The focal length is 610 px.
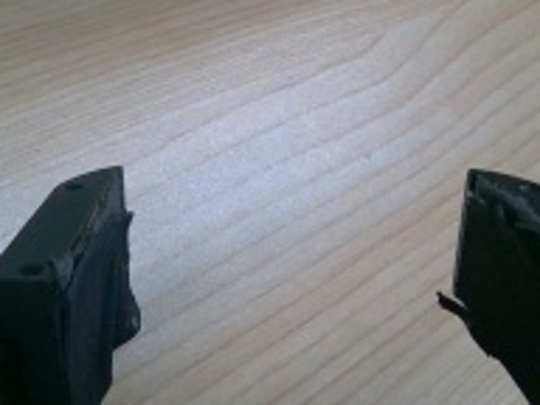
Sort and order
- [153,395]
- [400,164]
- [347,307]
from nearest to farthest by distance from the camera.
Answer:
[153,395] < [347,307] < [400,164]

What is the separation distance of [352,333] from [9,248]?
0.303 feet

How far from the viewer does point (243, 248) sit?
0.145 meters

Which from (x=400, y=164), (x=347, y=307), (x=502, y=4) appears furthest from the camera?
(x=502, y=4)

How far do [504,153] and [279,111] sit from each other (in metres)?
0.070

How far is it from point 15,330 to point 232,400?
71 millimetres

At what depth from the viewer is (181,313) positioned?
0.440 feet

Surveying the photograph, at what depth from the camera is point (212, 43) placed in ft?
0.533

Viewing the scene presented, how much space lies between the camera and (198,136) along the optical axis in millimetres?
151

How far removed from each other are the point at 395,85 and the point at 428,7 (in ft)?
0.115

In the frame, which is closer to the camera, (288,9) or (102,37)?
(102,37)

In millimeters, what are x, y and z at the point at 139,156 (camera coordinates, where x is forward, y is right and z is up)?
(144, -31, 11)

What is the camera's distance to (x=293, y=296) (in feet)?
0.474

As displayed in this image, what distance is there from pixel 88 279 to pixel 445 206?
0.115m

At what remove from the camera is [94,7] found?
155mm

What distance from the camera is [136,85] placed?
0.494 ft

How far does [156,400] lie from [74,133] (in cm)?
6.3

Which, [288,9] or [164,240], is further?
[288,9]

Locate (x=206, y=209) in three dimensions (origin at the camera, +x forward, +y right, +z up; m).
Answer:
(0.145, -0.015, -0.002)

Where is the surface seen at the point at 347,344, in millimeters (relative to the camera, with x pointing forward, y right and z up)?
(145, 18, -33)

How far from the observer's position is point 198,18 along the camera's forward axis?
16.4cm

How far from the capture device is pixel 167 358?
13.0 centimetres

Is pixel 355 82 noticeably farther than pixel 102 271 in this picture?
Yes
